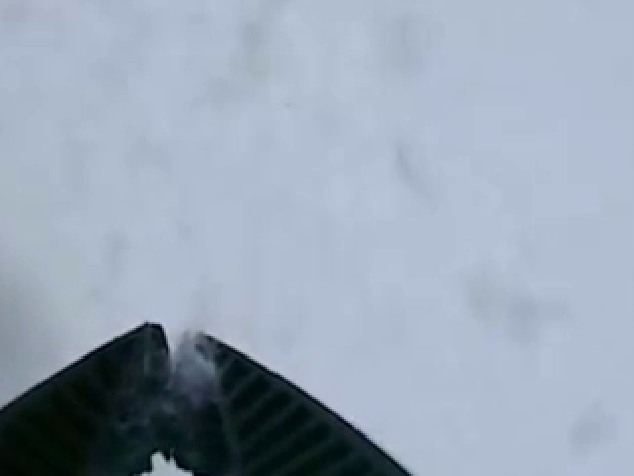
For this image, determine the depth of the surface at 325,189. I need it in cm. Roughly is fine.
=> 18
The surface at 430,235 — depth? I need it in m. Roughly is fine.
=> 0.18
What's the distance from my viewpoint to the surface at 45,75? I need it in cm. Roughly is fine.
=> 16
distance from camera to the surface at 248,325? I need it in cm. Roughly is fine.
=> 16
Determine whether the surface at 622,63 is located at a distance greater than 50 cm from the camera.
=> Nope.
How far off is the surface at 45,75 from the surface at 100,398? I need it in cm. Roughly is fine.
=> 7
